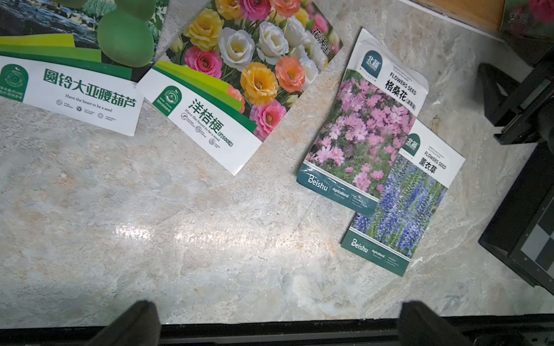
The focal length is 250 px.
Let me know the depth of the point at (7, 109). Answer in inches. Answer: About 8.1 inches
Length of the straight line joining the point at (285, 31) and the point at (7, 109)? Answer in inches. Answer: About 9.6 inches
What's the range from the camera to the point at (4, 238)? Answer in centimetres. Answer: About 22.3 centimetres
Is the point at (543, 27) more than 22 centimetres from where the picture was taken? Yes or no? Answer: Yes
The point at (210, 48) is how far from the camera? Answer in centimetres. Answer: About 23.3 centimetres
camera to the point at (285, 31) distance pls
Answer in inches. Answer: About 9.8 inches
